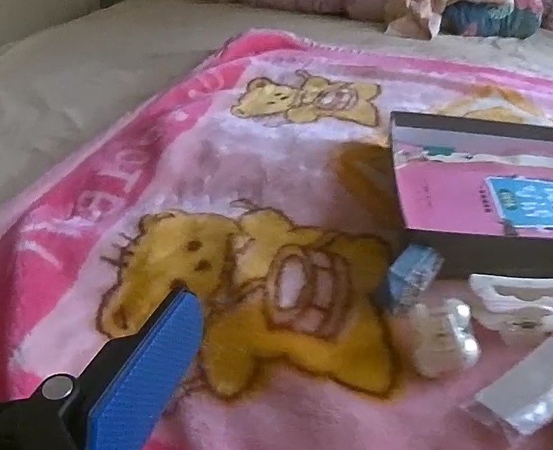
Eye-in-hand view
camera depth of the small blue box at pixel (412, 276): 26.5 cm
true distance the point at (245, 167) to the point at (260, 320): 20.1 cm
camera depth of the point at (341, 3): 126.5 cm
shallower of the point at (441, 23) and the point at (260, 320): the point at (260, 320)
